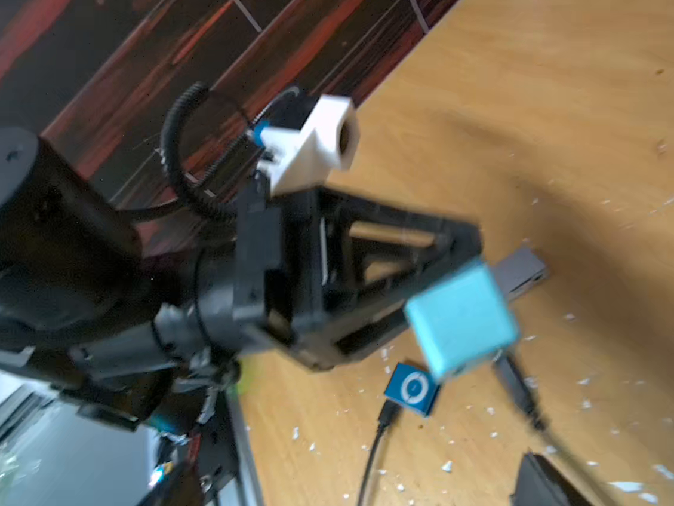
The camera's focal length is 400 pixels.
<question>Which of the black USB plug or the teal cube charger would a ball rolled straight from the camera at constant speed take longer to hit, if aimed at each in turn?</question>
<answer>The black USB plug.</answer>
<question>If the only one of the black USB plug and the teal cube charger left unmoved is the one nearest the lens, is the black USB plug left unmoved?</question>
<answer>No.</answer>
<question>If the gripper pulled the black USB plug sideways toward itself, which way would the black USB plug slide, right or left, from the camera's view?</question>
<answer>Left.</answer>
<question>With sorted(objs, key=lambda o: -o.x), would the teal cube charger appear after or before a detection at the image's centre column?</question>
<answer>Before.</answer>
<question>Which edge of the photo, left or right, is the black USB plug nearer to?</question>
<answer>Right.</answer>
